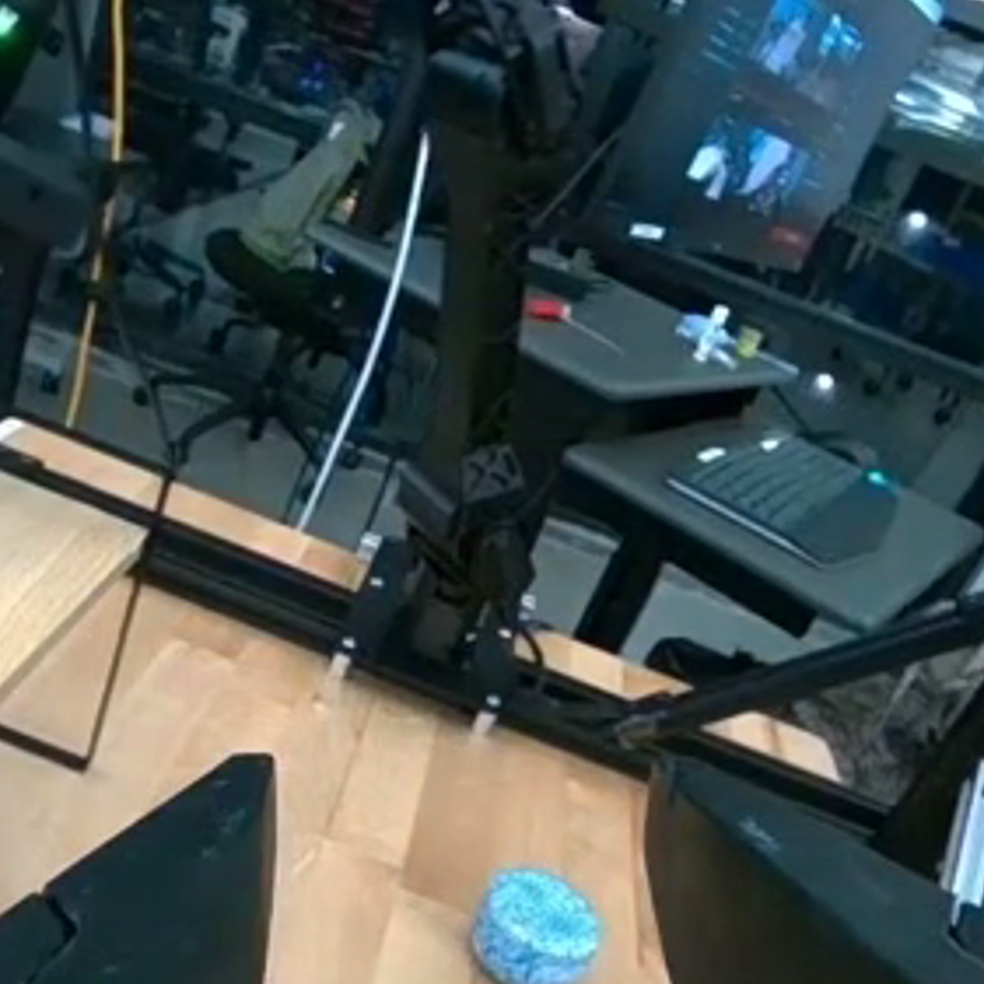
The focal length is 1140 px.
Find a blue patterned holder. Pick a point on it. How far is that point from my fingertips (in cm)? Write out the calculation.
Where the fingertips would meet: at (458, 806), depth: about 11.0 cm
Blue patterned holder: at (534, 940), depth: about 55.8 cm
Ahead = object depth - fingertip depth = 55.8 - 11.0 = 44.8 cm
Right of the fingertips: about 7.9 cm
Down from the fingertips: about 14.4 cm
Total distance = sqrt(ahead^2 + right^2 + down^2) = sqrt(44.8^2 + 7.9^2 + 14.4^2) = 47.7 cm
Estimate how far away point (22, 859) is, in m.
0.542
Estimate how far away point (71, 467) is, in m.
0.895
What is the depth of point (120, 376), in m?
3.380
